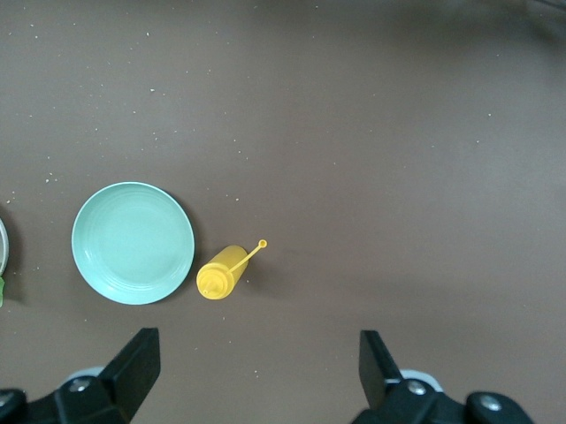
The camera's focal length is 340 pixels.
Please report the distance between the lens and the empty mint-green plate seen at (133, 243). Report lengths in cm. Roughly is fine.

56 centimeters.

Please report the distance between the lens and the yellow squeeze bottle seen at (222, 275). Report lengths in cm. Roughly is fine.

42 centimeters.

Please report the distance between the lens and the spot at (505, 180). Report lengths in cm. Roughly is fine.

55 centimeters.

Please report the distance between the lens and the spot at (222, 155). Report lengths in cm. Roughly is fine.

55 centimeters.

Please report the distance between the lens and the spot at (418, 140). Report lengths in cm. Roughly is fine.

55 centimeters.

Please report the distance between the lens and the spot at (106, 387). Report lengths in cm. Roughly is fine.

11 centimeters.

